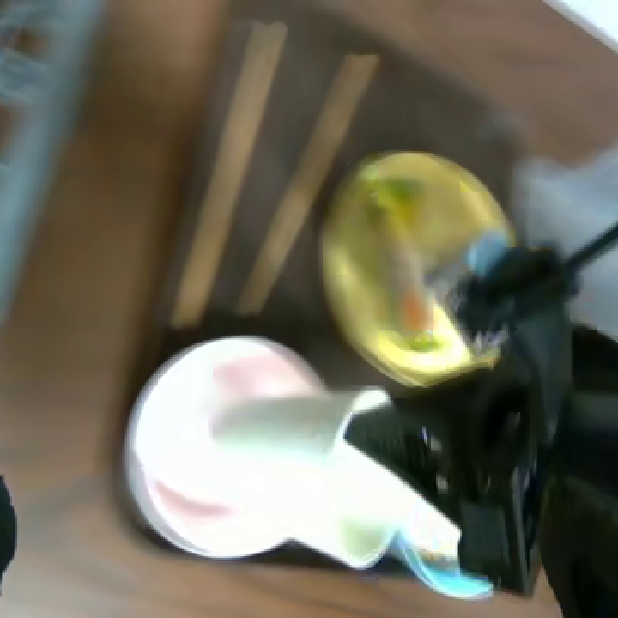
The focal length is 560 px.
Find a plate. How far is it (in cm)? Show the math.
Position in the image: (380, 224)
Endpoints: (396, 381), (430, 155)
Size in pixels = √((430 − 396)² + (381 − 155)²) = 229 px
Physical size ≈ 18.4 cm
Distance from the camera = focal length × physical size / size in pixels = 560 × 18.4 / 229 = 45.0 cm
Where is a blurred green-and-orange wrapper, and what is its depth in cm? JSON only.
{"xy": [409, 301], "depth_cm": 43.2}
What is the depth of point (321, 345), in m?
0.398
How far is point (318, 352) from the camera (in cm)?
39.7
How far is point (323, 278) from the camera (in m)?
0.406
